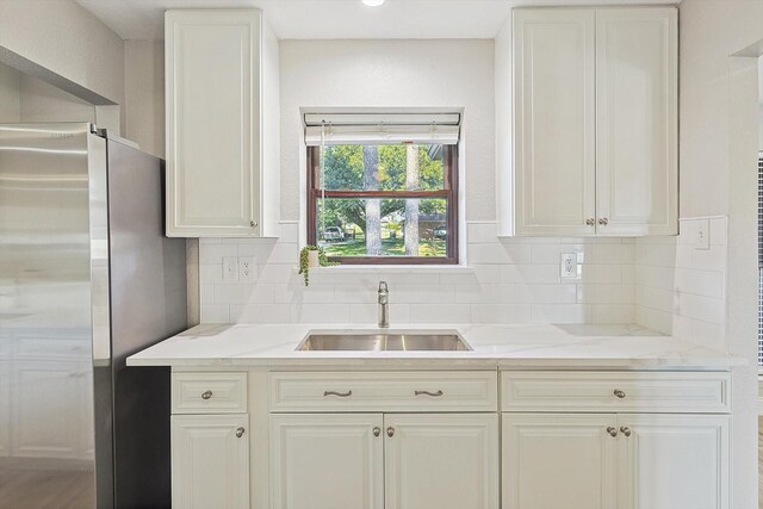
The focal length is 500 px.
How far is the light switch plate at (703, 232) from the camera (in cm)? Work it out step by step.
Edges: (702, 219), (702, 250)
Actual span ≈ 12.2 cm
Apparent span = 250 - 219 = 31 px
Distance from the camera = focal length * actual span / apparent span = 500 * 12.2 / 31 = 196.8 cm
